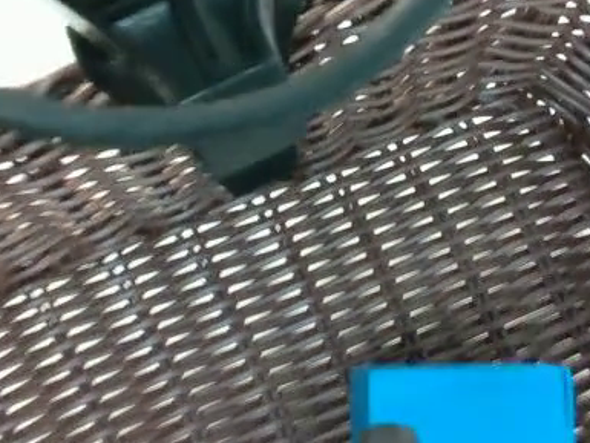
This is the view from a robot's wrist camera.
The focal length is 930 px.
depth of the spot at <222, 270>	366 millimeters
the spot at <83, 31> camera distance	204 millimeters
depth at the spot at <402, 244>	374 millimeters
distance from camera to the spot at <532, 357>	362 millimeters
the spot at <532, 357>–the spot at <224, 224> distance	131 millimeters
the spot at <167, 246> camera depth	367 millimeters
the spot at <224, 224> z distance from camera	371 millimeters
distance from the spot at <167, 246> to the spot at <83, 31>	171 millimeters
